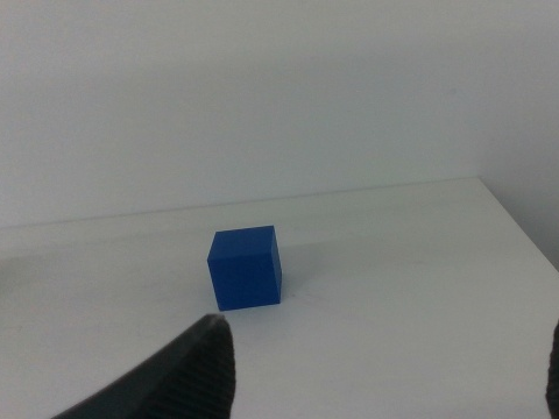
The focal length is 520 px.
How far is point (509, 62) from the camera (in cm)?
62.2
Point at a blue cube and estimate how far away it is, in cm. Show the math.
Location: (242, 256)
Opposite edges: (239, 230), (249, 306)
Apparent size = √((249 - 239)² + (306 - 230)²) = 77 px
True size ≈ 6.7 cm
Depth = focal length × true size / apparent size = 520 × 6.7 / 77 = 45.2 cm
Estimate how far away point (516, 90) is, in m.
0.638
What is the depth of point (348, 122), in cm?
63.5
